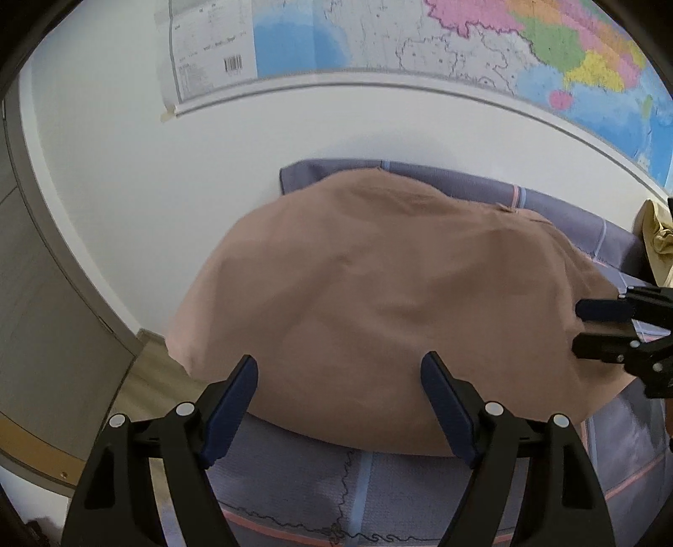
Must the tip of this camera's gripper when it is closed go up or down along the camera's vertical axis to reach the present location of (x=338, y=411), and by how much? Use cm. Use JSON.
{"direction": "down", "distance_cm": 2.4}

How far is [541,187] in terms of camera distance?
0.246m

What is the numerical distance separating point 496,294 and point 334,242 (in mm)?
113

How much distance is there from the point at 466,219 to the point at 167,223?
1.756 feet

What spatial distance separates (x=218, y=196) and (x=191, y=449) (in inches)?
15.99

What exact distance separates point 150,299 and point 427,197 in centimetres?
91.1

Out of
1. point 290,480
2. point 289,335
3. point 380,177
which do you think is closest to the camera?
point 290,480

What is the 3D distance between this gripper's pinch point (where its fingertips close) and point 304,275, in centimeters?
5.3

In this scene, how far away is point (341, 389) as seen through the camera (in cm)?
11.4

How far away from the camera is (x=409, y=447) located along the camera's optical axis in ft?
0.327

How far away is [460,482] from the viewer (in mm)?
92

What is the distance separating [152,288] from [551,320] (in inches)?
35.46

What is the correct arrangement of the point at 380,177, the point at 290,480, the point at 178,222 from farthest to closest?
the point at 178,222
the point at 380,177
the point at 290,480

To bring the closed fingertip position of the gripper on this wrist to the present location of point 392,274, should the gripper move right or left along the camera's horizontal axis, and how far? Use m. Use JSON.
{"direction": "right", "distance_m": 0.034}

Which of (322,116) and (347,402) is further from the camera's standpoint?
(322,116)

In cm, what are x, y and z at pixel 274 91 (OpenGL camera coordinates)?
(-7.7, 23.5, -24.1)

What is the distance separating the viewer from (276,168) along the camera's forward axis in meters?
0.322

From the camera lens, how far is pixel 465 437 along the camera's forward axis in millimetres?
62

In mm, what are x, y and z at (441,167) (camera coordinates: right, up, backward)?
(128, 143, -274)

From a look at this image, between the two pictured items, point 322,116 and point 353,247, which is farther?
point 322,116

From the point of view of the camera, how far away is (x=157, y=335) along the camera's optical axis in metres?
0.993

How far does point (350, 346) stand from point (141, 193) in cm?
53.7

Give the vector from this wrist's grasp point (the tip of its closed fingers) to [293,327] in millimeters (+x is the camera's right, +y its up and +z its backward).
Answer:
(-24, 11, -8)

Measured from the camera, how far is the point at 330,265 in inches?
6.45

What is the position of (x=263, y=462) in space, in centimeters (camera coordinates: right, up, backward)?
(-3.8, -9.1, -10.4)

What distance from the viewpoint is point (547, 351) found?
10.0 centimetres
